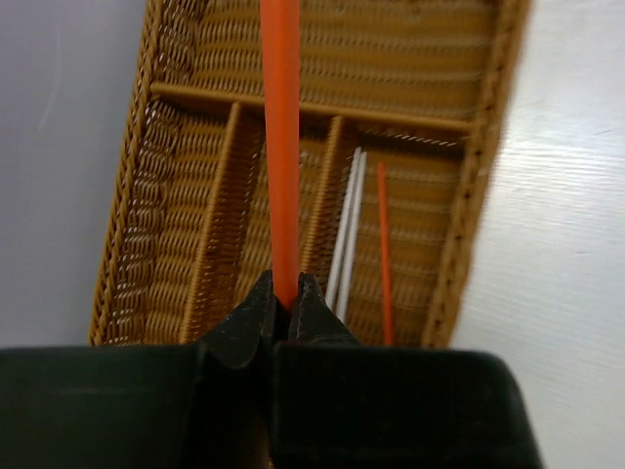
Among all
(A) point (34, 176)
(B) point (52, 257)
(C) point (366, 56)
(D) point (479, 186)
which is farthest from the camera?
(B) point (52, 257)

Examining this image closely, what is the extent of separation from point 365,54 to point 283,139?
0.255 meters

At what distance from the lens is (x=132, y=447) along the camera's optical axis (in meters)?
0.031

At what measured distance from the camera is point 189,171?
1.214 feet

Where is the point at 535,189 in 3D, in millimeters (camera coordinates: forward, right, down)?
(272, 165, -35)

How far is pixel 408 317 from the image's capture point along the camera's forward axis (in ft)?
0.966

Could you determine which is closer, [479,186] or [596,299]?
[479,186]

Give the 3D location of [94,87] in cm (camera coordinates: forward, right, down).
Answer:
(38.6, -21.5, -15.3)

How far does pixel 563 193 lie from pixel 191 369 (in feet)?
0.980

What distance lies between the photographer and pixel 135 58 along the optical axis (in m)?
0.421

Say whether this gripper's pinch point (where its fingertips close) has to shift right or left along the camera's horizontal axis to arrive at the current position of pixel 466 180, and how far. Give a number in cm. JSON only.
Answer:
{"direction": "right", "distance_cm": 10.3}

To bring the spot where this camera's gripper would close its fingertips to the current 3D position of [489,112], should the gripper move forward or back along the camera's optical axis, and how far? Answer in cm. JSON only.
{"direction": "forward", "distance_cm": 7.8}

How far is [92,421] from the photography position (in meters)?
0.031

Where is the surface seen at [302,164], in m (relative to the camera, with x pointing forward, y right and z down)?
(0.330, -0.002, -0.063)

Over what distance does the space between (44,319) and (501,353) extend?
428 millimetres

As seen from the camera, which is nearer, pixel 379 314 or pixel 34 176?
pixel 379 314

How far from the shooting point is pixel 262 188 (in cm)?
34.3

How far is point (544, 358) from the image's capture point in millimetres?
270

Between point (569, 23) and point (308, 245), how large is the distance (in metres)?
0.239

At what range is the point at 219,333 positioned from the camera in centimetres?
8.7

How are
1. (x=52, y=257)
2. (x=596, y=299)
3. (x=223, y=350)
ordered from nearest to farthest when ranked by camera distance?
(x=223, y=350)
(x=596, y=299)
(x=52, y=257)

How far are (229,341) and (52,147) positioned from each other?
0.375 m

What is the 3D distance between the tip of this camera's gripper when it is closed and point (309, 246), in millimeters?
122

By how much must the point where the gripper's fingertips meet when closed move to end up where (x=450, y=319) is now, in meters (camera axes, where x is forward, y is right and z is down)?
(0.086, 0.095, 0.033)

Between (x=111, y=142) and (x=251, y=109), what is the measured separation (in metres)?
0.208

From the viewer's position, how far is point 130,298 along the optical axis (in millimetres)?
367

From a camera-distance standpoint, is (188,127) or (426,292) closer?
(426,292)
